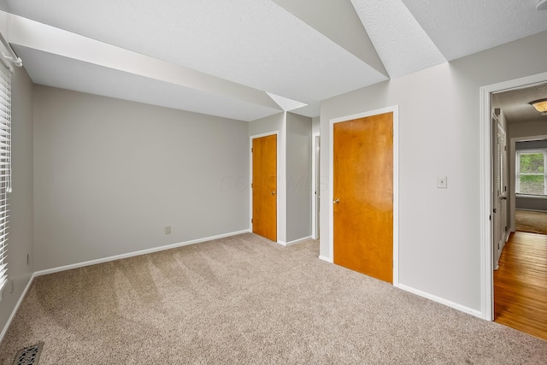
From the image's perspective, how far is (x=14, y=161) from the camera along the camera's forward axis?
2072mm

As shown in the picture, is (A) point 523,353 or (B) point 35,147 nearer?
(A) point 523,353

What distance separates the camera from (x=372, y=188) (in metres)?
2.72

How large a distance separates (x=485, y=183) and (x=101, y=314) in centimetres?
358

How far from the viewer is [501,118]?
3.62 meters

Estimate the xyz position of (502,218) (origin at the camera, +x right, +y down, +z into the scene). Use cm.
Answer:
(375, 59, 369)

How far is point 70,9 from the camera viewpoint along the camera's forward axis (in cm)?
150

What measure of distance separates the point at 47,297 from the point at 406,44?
427 cm

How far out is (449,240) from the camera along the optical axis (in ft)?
7.13

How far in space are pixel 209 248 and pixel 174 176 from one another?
4.43ft

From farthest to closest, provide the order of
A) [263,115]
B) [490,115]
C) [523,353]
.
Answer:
1. [263,115]
2. [490,115]
3. [523,353]

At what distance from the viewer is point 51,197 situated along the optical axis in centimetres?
283

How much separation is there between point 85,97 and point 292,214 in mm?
3486

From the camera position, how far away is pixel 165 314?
2.03 metres

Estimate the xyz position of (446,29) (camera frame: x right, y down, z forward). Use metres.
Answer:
(1.33, -1.18, 1.74)

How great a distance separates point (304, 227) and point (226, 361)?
293cm

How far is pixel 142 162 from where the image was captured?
11.5ft

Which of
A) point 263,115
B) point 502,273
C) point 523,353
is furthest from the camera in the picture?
point 263,115

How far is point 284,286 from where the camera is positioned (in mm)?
2535

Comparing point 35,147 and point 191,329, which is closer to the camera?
point 191,329

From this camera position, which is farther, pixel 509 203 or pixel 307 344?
pixel 509 203

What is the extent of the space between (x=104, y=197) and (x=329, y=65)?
3.38 metres

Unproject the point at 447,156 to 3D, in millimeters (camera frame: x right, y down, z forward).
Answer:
(1672, -255, 2174)
